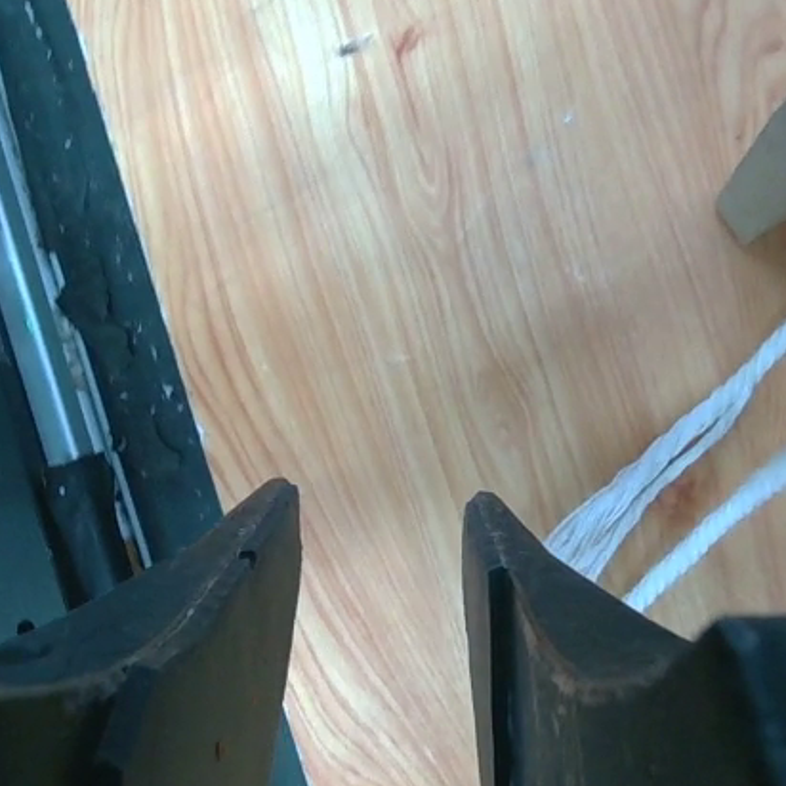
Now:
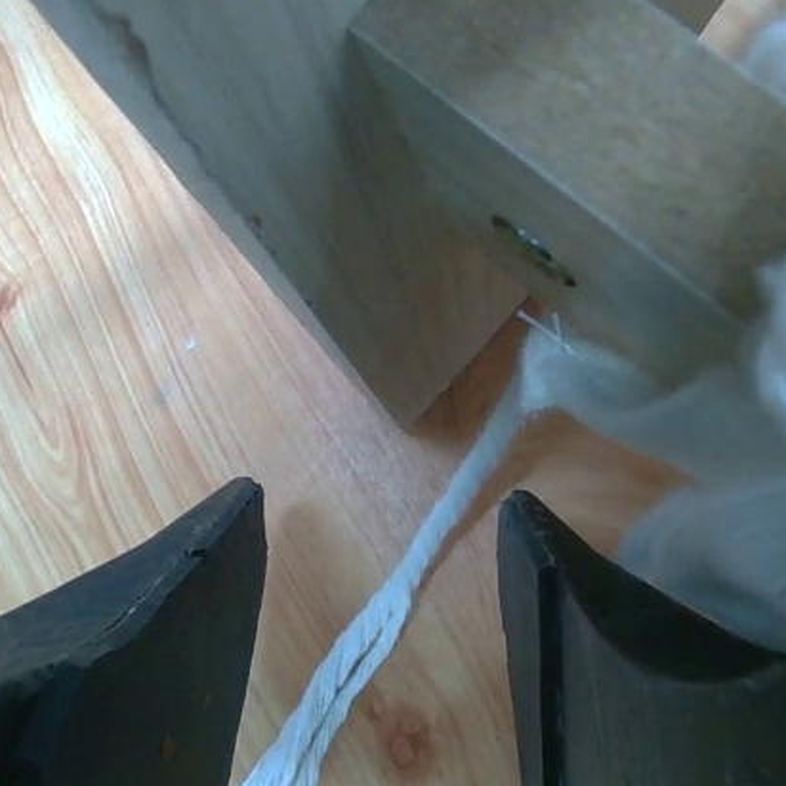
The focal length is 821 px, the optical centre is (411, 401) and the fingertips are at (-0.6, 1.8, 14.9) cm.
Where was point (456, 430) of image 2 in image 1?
out of view
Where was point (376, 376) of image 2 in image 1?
[742, 189]
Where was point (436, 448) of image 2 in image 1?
[765, 265]
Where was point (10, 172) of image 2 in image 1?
out of view
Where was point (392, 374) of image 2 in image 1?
[757, 191]
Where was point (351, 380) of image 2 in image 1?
[711, 187]
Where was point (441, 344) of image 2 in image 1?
out of view
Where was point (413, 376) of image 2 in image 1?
[772, 197]
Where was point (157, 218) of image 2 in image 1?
out of view
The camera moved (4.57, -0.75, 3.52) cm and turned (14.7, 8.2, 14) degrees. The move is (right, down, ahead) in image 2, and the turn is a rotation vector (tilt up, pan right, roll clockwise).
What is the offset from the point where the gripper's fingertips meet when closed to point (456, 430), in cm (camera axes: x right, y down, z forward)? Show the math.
Same point in image 1: out of view, so can't triangulate
Depth ≈ 17.1 cm
Right of the camera = (x − centre x) × depth / focal length = (456 − 411) × 17.1 / 821 = 0.9 cm
Down from the camera = (y − centre y) × depth / focal length = (430 − 401) × 17.1 / 821 = 0.6 cm
Offset = (right, down, depth) − fingertips = (0.9, 0.6, 17.1) − (-0.6, 1.8, 14.9) = (1.5, -1.2, 2.2) cm
Between the fingers? no
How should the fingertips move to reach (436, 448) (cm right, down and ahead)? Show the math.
Same point in image 1: (765, 265)
Lens distortion: small
With the camera's turn undone = (765, 265) rotated by (-14.7, -8.2, -14) degrees = (613, 414)
Parallax in x = 613 − 436 = 177 px
Pixels from centre = 613 − 411 = 202 px
Depth = (focal length × move right − pixels from centre × move ahead) / parallax = (821 × 4.57 − 202 × 3.52) / 177 = (3751.97 − 711.04) / 177 = 3040.93 / 177 = 17.2 cm
Right of the camera = (x − centre x) × depth / focal length = (436 − 411) × 17.2 / 821 = 0.5 cm
Down from the camera = (y − centre y) × depth / focal length = (448 − 401) × 17.2 / 821 = 1.0 cm
Offset = (right, down, depth) − fingertips = (0.5, 1.0, 17.2) − (-0.6, 1.8, 14.9) = (1.1, -0.8, 2.3) cm
Between the fingers? no
